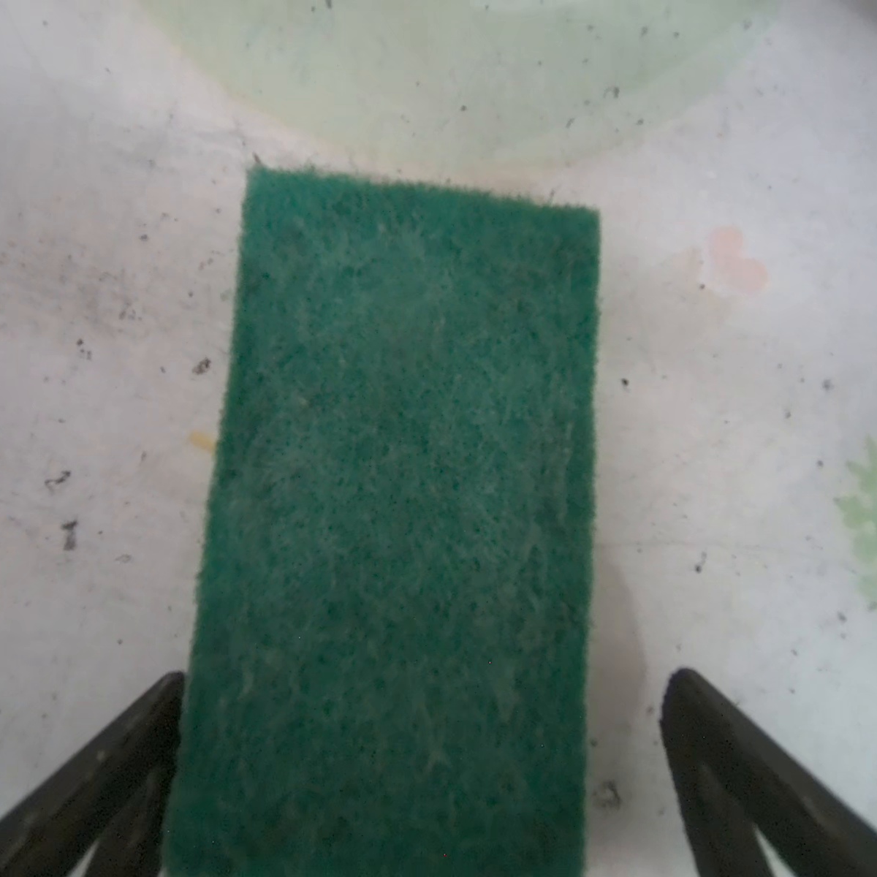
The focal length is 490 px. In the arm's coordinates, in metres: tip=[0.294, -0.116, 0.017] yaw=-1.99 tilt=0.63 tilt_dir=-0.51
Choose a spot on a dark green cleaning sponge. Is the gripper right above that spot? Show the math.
Dark green cleaning sponge: pixel (402, 494)
Going straight down, the gripper lands at: (429, 707)
Error right in the picture ~ -0.006 m
Error up in the picture ~ 0.038 m
Picture right, in the arm's axes = (cos(yaw), sin(yaw)) = (cos(-1.99), sin(-1.99)) = (-0.407, -0.913)
Picture up, in the arm's axes = (-sin(yaw), cos(yaw)) = (0.913, -0.407)
Move = error right * picture right + error up * picture up = -0.006 * (-0.407, -0.913) + 0.038 * (0.913, -0.407) = (0.037, -0.010) m
Target = tip + move = (0.294, -0.116) + (0.037, -0.010) = (0.331, -0.126) m
Length of the move = sqrt(0.037**2 + (-0.010)**2) = 0.038 m
Lined up (within 0.02 m)? 0.038 >= 0.02, so no
